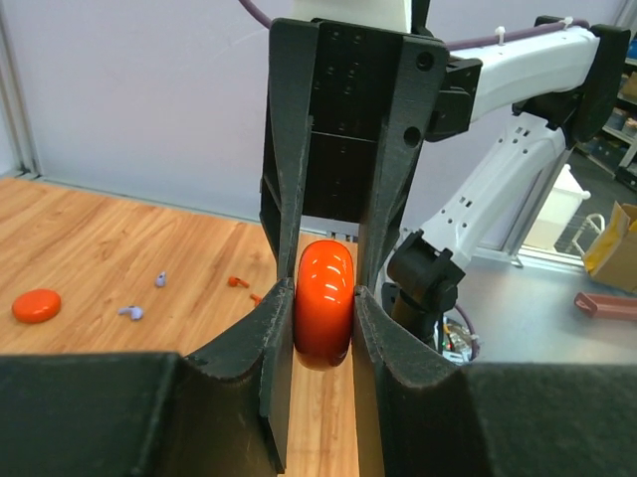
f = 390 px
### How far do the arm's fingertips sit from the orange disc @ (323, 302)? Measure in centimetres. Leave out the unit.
2.5

